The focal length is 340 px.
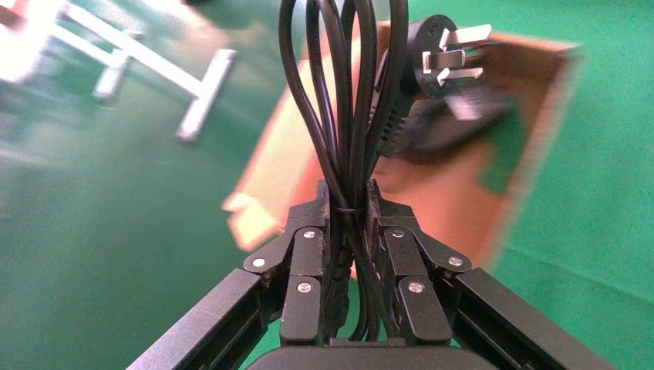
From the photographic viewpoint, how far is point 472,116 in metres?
0.334

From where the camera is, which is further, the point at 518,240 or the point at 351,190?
the point at 518,240

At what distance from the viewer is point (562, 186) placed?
0.287 m

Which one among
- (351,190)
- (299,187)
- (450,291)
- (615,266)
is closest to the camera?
(450,291)

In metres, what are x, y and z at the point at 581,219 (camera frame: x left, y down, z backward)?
(-0.211, 0.025, -0.276)

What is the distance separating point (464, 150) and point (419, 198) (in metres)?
0.065

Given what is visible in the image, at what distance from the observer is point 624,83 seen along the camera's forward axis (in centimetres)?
28.4

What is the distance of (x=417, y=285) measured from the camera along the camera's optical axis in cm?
9.4

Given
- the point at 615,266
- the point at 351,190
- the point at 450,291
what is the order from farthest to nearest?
1. the point at 615,266
2. the point at 351,190
3. the point at 450,291

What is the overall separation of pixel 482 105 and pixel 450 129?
0.037m

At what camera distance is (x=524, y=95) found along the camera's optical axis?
12.70 inches

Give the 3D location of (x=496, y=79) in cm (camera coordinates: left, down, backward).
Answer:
(-17.1, -11.1, -33.8)

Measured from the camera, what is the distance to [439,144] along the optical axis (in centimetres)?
34.4

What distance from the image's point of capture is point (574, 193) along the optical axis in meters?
0.282

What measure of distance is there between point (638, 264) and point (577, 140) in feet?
0.355

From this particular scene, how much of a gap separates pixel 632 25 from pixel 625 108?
78mm

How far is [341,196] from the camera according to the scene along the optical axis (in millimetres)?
148

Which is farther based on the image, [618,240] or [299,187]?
[299,187]

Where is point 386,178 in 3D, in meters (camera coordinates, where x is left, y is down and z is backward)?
(-0.064, -0.012, -0.365)

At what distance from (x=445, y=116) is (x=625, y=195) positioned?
0.163 metres

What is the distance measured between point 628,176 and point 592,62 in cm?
10.7

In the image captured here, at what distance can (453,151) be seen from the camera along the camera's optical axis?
33.8 cm
